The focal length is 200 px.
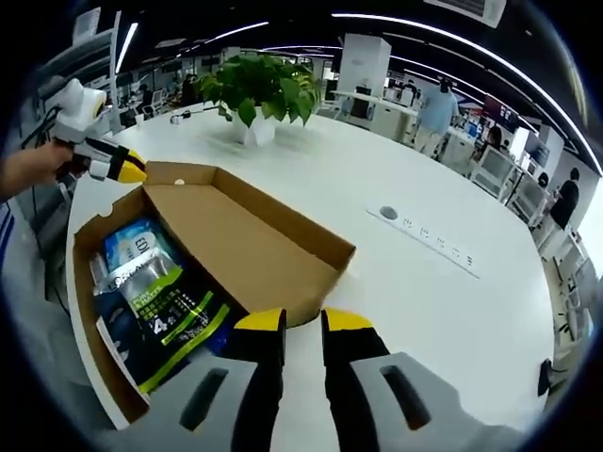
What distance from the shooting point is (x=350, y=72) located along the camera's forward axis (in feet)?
13.409

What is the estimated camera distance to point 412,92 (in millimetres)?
3624

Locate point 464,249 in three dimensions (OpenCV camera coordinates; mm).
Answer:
(349, 58, 323)

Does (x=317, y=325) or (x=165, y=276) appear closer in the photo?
(x=165, y=276)

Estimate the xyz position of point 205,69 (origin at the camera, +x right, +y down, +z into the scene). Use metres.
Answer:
(-3.071, -4.855, 4.334)

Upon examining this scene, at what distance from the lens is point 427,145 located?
2.047 m

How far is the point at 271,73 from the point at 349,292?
520 mm

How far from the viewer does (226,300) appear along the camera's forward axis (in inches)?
5.94

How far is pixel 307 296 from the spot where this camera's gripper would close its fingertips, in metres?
0.057

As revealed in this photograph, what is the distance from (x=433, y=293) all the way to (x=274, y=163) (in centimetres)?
45.1

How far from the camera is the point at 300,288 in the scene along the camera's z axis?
0.190 m

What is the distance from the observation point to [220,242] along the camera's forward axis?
20.6 centimetres

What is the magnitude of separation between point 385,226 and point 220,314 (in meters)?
0.313

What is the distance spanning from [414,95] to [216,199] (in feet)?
17.813

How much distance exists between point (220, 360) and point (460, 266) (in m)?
0.407

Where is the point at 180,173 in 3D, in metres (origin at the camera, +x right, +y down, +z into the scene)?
(-0.212, -0.084, 0.291)

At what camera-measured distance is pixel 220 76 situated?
0.391 m

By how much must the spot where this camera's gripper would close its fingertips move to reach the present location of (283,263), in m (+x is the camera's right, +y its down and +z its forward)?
(-0.034, -0.009, 0.095)

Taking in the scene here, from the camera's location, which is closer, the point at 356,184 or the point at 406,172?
the point at 356,184

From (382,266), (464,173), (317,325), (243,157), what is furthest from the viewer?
(464,173)

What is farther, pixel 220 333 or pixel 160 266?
pixel 160 266

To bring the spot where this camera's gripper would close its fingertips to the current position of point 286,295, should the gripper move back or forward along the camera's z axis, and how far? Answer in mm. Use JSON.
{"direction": "forward", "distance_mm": 45}

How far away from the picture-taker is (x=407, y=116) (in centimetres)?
251.0

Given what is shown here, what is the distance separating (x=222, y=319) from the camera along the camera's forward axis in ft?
0.463

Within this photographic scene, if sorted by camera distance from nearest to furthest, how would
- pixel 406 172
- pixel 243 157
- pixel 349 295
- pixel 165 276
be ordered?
pixel 165 276 → pixel 349 295 → pixel 243 157 → pixel 406 172

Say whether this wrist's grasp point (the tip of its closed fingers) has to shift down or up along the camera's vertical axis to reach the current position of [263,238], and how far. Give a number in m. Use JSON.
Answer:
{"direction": "up", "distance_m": 0.034}

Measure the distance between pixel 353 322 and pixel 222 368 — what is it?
64 millimetres
